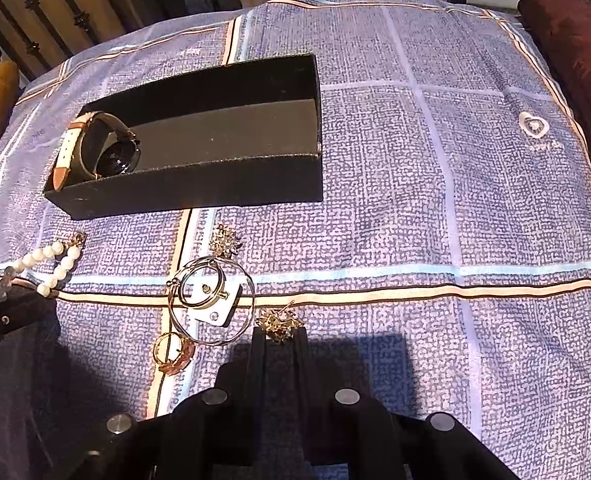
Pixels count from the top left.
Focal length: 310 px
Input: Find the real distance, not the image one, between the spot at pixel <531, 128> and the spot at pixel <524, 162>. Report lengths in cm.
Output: 4.0 cm
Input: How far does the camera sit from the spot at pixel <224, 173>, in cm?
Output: 16.2 cm.
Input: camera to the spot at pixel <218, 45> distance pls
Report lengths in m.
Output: Estimated at 0.265 m.
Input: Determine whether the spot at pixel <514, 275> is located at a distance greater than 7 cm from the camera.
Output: Yes
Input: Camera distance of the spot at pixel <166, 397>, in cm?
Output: Close to 14.0 cm.
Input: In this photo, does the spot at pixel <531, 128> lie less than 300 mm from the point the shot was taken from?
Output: Yes
